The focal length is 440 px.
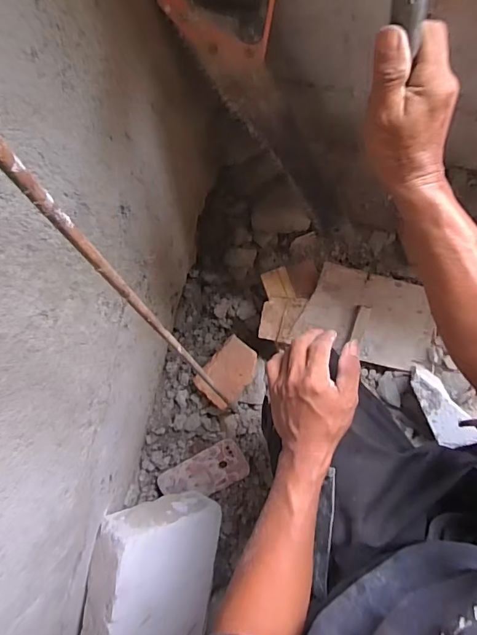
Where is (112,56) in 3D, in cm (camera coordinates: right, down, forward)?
(-10.7, -22.3, 37.4)

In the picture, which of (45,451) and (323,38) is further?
(323,38)

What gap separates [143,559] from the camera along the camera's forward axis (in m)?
0.635

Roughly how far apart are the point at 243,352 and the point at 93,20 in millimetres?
512

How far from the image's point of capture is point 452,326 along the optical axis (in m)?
0.371

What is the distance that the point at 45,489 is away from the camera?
1.520 feet

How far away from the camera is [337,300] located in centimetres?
73.6

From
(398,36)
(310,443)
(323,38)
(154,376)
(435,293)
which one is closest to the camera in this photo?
(398,36)

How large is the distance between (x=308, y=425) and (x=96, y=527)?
401mm

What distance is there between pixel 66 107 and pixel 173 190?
10.59 inches

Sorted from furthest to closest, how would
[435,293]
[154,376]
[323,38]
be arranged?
[154,376] → [323,38] → [435,293]

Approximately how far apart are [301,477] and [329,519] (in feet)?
0.222

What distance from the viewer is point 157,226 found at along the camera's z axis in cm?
57.6

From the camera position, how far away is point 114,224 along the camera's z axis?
45.8cm

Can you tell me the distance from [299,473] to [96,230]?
307 mm

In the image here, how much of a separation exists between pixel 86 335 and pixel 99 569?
0.399 m

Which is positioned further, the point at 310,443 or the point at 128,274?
the point at 128,274

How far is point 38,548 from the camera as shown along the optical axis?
19.05 inches

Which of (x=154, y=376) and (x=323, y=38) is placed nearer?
(x=323, y=38)

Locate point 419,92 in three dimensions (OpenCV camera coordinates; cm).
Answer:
(12.9, -16.1, 31.4)

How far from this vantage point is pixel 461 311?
1.178ft

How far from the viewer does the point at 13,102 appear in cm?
27.9

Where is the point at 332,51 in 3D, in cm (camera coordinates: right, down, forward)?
(10.7, -30.3, 50.0)
